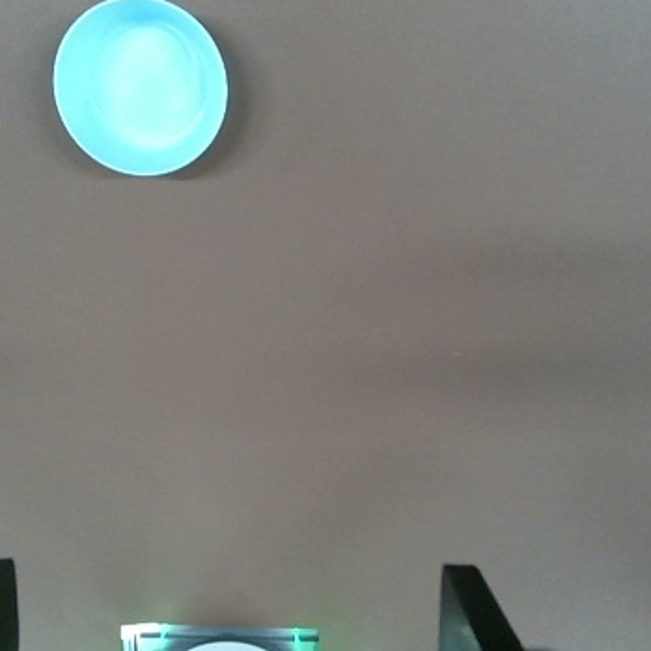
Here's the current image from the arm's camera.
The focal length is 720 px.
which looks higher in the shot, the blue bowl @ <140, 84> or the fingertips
the blue bowl @ <140, 84>
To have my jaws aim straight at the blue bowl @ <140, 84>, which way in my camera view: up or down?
up
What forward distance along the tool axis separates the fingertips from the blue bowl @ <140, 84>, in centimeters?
39.7cm
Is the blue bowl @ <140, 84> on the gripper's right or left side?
left
